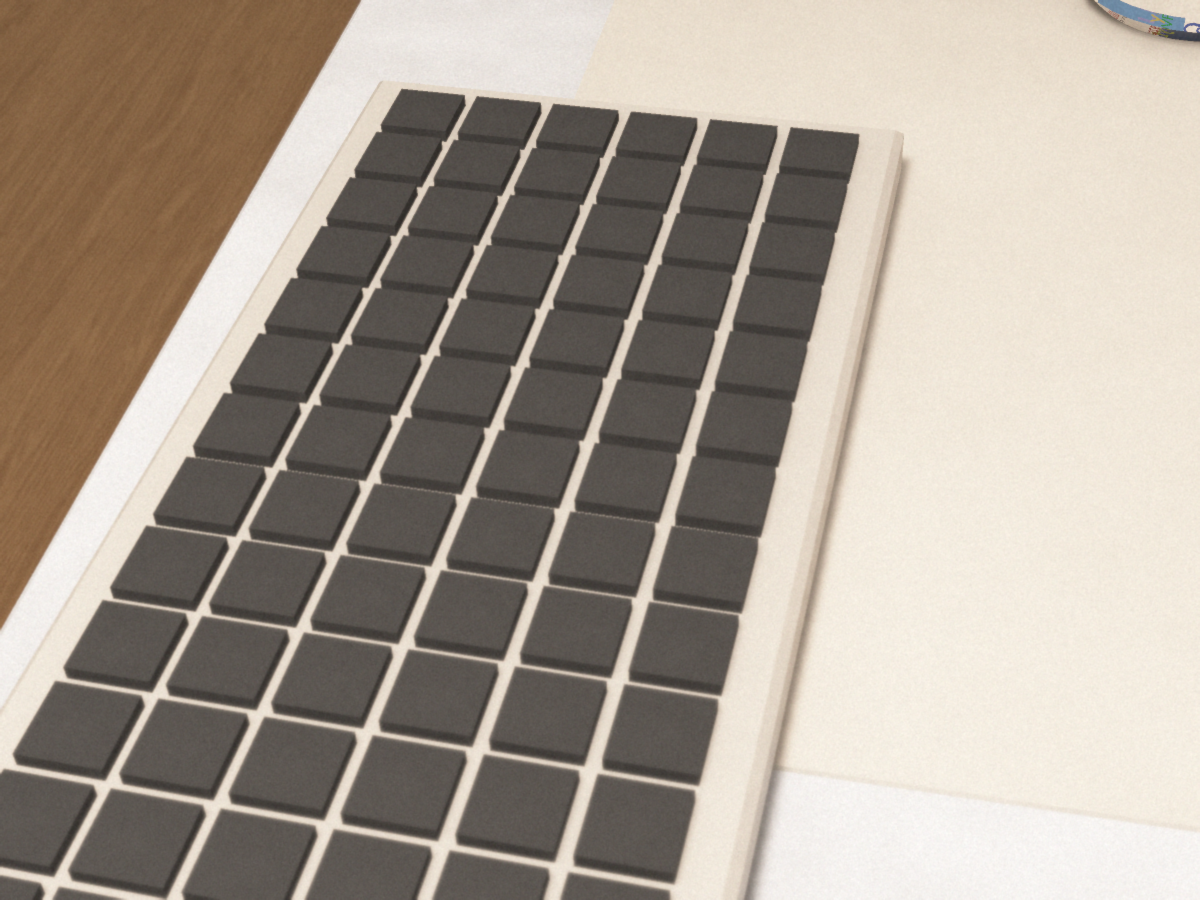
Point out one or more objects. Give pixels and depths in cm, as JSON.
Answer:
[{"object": "keyboard", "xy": [472, 525], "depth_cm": 34.1}]

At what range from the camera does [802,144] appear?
42.8 cm

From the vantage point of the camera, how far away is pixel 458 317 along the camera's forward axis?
1.266 ft

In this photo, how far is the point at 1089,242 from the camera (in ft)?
1.392

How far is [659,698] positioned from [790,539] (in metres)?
0.046

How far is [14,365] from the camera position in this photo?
155.7cm

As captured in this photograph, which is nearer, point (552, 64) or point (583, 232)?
point (583, 232)

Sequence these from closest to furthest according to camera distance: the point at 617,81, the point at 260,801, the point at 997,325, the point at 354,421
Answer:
1. the point at 260,801
2. the point at 354,421
3. the point at 997,325
4. the point at 617,81

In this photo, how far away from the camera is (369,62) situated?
0.497 meters

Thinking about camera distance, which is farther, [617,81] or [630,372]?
[617,81]

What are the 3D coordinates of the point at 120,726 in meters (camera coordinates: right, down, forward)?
(-0.080, 0.046, 0.310)

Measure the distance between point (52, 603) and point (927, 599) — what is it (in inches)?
6.52

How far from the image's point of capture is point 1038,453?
1.227ft

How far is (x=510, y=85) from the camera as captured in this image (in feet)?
1.594

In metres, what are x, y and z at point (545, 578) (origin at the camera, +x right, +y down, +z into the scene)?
(-0.010, 0.023, 0.335)

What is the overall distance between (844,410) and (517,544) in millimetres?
76

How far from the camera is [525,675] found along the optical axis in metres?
0.314

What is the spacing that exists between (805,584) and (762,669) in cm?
2.3
